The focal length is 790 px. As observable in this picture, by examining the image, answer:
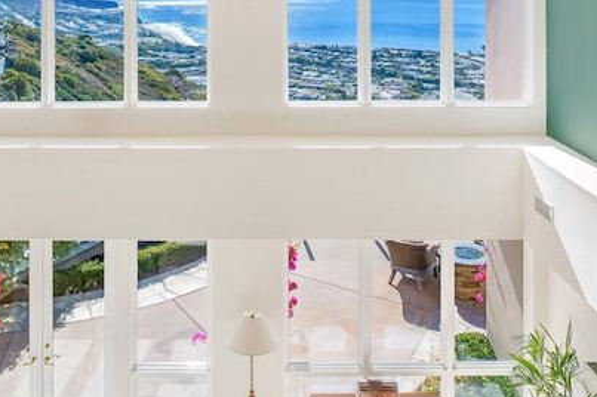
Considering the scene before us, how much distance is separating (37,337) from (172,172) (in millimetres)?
2386

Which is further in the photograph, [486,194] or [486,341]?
[486,341]

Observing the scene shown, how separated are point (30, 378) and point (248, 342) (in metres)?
2.27

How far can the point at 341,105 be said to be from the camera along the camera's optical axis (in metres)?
7.03

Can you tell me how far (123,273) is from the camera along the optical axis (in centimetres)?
721

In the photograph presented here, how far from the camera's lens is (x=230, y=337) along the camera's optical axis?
692 centimetres

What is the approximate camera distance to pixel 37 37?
6.92 metres

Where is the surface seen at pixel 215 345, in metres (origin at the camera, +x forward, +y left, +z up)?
(7.15, 0.75, -1.33)

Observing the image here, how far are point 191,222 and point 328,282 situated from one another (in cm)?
172

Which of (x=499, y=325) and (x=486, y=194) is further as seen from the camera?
(x=499, y=325)

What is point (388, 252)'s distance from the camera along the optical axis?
7358 mm

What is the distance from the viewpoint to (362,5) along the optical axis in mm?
6986

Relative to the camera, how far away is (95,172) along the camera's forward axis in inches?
240

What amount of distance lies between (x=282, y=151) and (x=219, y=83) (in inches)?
43.8

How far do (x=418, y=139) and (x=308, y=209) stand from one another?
1248 millimetres

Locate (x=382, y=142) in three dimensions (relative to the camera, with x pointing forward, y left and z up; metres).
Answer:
(6.62, -0.70, 0.46)

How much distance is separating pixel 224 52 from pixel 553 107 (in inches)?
112

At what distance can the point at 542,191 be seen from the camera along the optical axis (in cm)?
586

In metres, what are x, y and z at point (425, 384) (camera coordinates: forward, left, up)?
(7.48, -1.18, -1.72)

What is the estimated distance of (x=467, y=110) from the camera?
7075 mm
